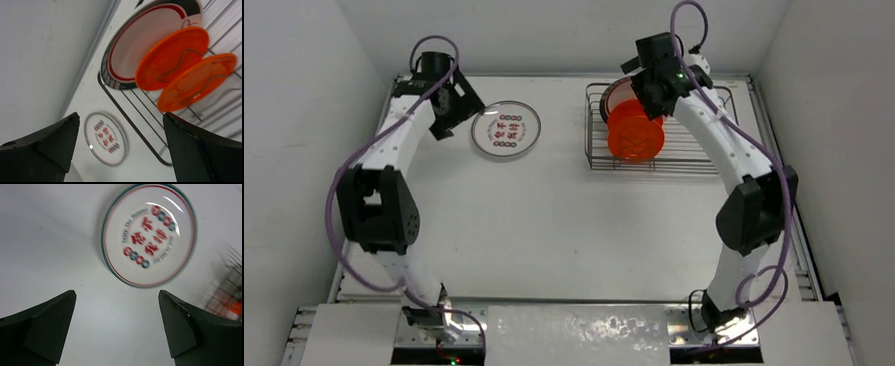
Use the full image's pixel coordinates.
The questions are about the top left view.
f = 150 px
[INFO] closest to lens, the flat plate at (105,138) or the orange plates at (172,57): orange plates
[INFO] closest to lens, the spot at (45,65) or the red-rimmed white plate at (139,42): red-rimmed white plate at (139,42)
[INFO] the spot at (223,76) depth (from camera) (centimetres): 24.2
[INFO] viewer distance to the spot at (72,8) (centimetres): 38.7
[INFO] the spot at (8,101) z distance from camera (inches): 19.0
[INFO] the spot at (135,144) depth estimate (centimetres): 46.5
